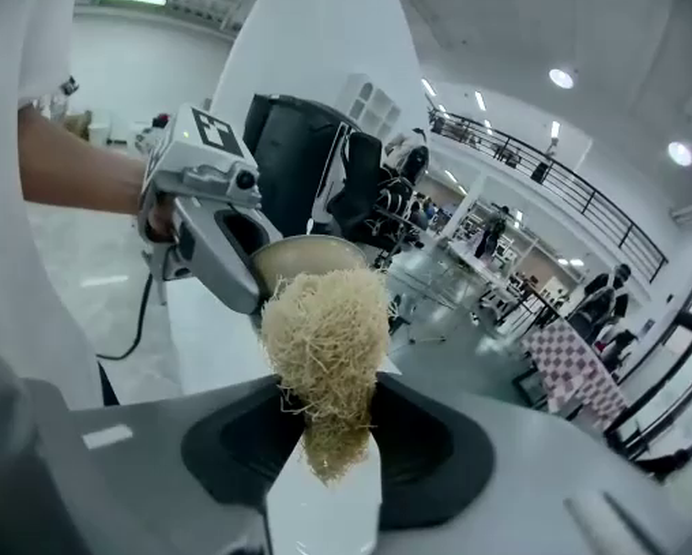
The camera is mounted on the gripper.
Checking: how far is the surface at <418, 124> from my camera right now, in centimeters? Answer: 333.5
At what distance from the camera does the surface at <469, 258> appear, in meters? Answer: 1.262
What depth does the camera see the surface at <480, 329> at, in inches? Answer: 90.0
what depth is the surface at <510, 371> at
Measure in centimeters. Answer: 181.1
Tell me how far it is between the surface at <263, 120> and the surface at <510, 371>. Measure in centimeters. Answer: 335.2
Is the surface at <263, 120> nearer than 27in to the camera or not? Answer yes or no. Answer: no
